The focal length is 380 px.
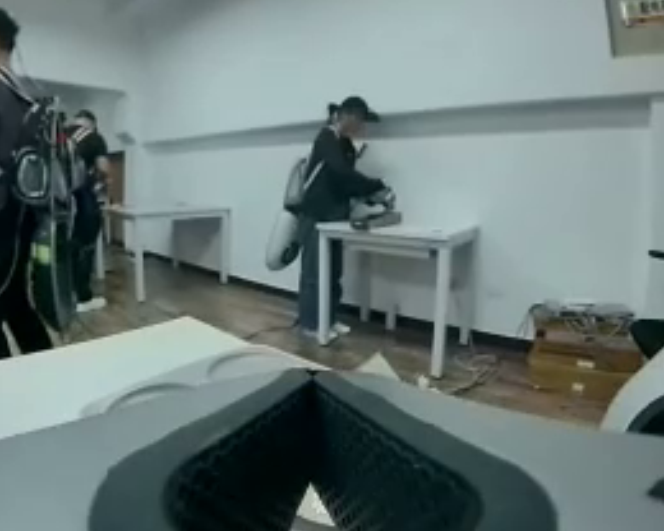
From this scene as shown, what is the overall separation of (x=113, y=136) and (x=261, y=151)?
8.525 feet

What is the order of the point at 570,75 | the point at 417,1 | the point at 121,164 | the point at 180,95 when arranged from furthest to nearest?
the point at 121,164 > the point at 180,95 > the point at 417,1 > the point at 570,75

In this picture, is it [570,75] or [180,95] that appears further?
[180,95]

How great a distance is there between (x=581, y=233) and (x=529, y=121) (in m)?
0.715

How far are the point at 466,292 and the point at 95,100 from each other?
192.58 inches

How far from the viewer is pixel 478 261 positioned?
2.390 meters

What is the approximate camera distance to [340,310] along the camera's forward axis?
3.042m

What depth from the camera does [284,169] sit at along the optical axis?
10.155 ft

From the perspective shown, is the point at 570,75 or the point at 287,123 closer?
the point at 570,75

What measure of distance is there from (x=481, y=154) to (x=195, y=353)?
216.8 cm

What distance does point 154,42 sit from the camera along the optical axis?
378.8cm

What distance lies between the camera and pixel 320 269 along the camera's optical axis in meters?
2.356

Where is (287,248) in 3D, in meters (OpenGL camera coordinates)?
(-0.281, 0.101, -2.433)

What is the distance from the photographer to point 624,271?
1925mm

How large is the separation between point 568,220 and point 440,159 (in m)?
0.864

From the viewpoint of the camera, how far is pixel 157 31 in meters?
3.722

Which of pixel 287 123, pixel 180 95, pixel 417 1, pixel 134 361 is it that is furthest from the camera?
pixel 180 95

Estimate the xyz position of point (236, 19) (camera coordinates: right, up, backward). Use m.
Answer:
(-0.877, 2.238, -2.992)

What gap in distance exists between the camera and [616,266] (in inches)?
76.50

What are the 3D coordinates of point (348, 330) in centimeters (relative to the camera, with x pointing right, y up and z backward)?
(11.5, -44.9, -268.6)

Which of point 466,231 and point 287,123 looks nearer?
point 466,231

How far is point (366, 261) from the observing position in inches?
111.57

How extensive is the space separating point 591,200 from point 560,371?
3.093 ft
